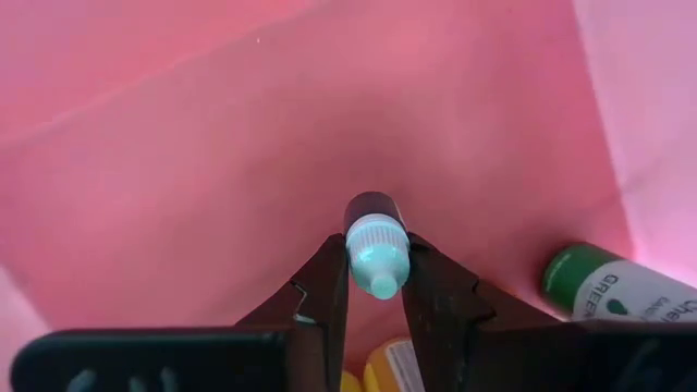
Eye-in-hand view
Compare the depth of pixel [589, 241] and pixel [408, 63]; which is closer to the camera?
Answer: Pixel [408, 63].
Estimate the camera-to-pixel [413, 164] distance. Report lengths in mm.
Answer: 139 millimeters.
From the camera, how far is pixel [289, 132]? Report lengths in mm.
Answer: 129 millimeters.
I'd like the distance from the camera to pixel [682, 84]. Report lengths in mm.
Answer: 149 millimeters.
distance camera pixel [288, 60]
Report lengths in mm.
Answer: 124 millimeters.
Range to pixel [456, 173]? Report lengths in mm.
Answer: 142 millimeters.
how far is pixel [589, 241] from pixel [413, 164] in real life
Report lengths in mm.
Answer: 92 millimeters.
